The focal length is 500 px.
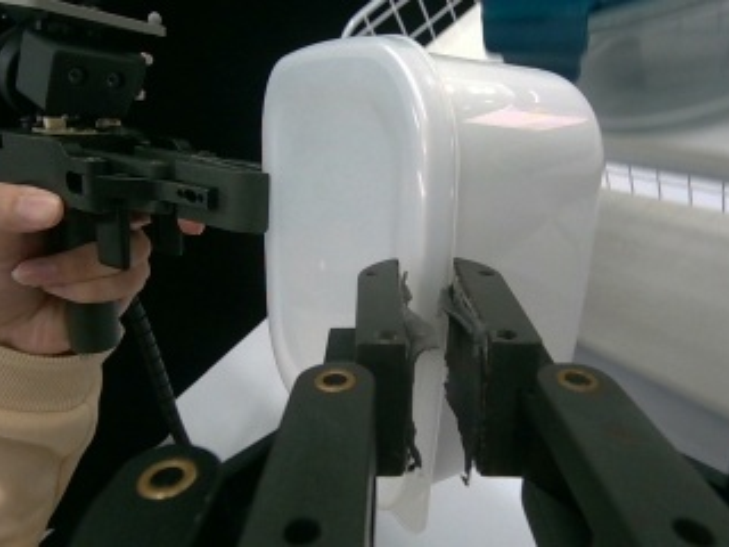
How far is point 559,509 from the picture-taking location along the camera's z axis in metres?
0.064

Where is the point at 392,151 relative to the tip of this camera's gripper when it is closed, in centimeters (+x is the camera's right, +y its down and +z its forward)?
(-0.7, -3.5, 0.5)

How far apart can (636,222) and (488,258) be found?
34.2 cm

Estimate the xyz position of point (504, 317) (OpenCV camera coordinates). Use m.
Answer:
(0.023, 0.007, 0.081)

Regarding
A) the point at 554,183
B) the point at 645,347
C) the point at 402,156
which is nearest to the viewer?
the point at 402,156

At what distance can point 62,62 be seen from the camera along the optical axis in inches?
8.32

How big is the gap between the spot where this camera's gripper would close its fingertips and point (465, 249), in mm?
22

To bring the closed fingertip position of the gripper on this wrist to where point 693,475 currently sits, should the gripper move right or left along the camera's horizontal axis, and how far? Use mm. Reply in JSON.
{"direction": "right", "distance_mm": 22}

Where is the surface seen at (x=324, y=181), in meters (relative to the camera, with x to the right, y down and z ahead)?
(-0.013, -0.030, 0.162)

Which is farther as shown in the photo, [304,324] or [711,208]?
[711,208]

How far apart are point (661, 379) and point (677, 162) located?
0.187m

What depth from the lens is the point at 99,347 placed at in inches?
9.97

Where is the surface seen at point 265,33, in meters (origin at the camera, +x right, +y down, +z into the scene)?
(-0.180, -0.439, 0.908)

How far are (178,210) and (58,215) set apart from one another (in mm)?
43

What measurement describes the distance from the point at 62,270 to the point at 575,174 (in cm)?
20.9

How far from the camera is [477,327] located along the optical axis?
0.081m

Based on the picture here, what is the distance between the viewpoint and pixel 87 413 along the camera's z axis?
29.0 cm

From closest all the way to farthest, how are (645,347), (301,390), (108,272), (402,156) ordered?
(301,390) < (402,156) < (108,272) < (645,347)

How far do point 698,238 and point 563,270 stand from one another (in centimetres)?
28.8

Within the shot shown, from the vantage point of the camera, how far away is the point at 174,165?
20.0 cm

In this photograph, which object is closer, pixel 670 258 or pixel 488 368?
pixel 488 368

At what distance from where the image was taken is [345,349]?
0.088 m

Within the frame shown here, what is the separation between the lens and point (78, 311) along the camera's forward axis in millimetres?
239

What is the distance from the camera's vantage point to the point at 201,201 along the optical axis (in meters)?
0.191

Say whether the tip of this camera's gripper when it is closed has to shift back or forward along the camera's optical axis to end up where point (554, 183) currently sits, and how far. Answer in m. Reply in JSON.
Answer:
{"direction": "forward", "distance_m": 0.027}

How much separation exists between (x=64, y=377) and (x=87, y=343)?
0.038m

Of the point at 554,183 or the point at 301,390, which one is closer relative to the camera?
the point at 301,390
